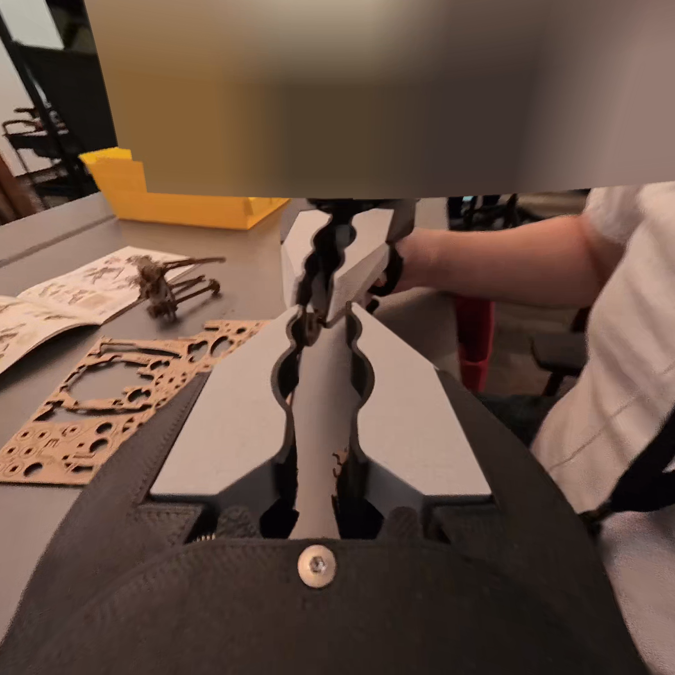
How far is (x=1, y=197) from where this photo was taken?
83.37 inches

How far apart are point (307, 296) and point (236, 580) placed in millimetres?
146

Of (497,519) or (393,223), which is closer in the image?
(497,519)

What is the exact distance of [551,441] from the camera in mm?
255

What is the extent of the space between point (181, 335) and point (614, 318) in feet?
1.073

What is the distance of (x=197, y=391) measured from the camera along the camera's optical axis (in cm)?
8.7

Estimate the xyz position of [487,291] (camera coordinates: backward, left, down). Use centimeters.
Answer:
(-32.6, -14.4, -4.6)

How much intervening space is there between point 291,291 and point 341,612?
148mm

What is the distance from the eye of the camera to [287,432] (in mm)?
77

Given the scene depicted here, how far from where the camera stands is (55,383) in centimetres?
25.5

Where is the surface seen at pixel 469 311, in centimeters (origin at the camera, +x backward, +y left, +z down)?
(-114.9, -44.7, -9.1)

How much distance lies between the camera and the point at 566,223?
31.6 cm

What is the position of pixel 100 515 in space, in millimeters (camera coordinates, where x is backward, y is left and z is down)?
(-60, 44, 33)

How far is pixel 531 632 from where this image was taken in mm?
45

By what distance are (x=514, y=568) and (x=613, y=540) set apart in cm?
18.0

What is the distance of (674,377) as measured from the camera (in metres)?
0.156

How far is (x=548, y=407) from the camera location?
383 mm

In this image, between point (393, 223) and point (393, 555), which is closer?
point (393, 555)

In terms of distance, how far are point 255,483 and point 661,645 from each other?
0.204m

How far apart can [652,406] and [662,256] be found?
0.257 ft
